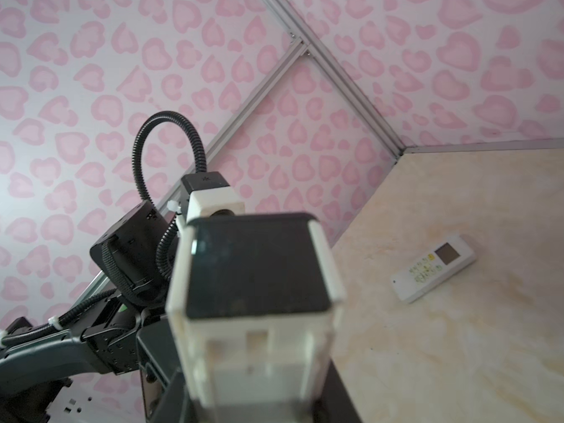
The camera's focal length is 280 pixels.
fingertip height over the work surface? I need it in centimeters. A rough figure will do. 36 cm
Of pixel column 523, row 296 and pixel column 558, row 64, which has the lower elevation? pixel column 523, row 296
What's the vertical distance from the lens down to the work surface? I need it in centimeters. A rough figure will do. 41 cm
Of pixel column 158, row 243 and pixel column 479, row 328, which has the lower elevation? pixel column 479, row 328
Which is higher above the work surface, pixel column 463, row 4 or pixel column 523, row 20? pixel column 463, row 4
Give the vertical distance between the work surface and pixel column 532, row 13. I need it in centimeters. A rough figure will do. 20 cm
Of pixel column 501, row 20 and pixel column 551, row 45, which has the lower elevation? pixel column 551, row 45
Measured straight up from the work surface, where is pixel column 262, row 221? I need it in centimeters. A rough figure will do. 39 cm
